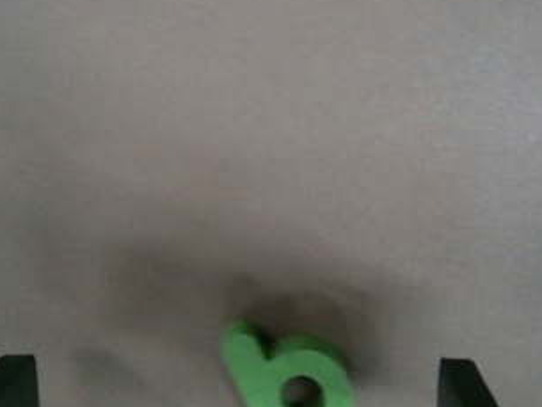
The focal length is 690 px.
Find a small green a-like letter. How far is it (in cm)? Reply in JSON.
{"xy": [262, 368], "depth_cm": 15.6}
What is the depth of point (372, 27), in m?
0.15
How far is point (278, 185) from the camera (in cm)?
15.8
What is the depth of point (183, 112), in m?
0.15
